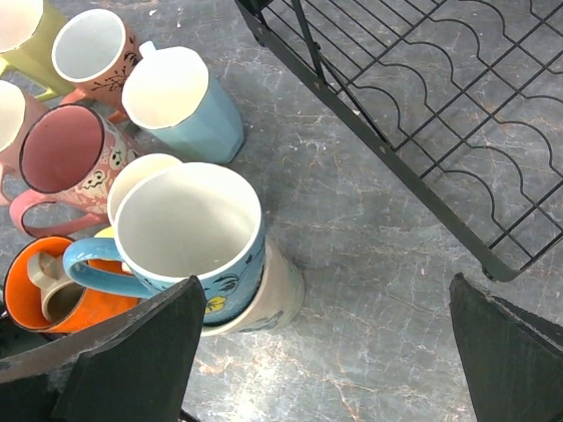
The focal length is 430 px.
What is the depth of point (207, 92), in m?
0.372
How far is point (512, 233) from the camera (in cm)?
39.0
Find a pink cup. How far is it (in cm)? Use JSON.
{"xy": [77, 151], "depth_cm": 37.6}
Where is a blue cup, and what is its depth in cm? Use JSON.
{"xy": [177, 103], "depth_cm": 37.5}
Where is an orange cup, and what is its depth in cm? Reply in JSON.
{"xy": [100, 306], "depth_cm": 40.1}
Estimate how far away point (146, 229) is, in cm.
25.4
